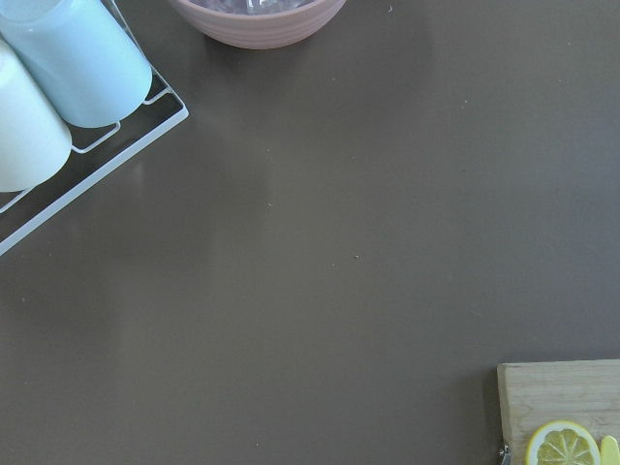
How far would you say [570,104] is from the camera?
47.2cm

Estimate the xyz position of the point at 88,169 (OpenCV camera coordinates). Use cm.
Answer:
(-22.6, -6.7, 45.9)

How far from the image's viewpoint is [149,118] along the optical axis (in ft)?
1.536

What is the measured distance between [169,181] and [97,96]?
130 mm

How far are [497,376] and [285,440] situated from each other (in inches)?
7.96

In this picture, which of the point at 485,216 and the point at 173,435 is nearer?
the point at 173,435

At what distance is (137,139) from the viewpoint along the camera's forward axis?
1.529ft

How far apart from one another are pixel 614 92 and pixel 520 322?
0.267 m

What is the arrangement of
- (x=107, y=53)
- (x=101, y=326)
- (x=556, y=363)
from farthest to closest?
(x=101, y=326), (x=556, y=363), (x=107, y=53)

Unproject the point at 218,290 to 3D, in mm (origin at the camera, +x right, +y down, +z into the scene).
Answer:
(-89, 53, 434)

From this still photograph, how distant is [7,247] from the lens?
0.445 meters

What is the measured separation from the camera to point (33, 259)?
0.443m

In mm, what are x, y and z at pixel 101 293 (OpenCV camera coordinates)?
(-202, 56, 435)

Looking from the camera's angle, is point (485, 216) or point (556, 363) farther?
point (485, 216)

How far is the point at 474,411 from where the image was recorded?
1.340 feet

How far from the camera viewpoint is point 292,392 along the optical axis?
413 millimetres

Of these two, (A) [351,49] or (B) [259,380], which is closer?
(B) [259,380]

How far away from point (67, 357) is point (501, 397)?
402mm

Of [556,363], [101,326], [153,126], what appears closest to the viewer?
[556,363]

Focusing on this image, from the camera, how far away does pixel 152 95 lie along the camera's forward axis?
0.470 m

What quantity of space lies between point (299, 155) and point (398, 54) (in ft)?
0.514

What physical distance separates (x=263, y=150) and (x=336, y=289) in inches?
6.31

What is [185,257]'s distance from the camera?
0.442 metres
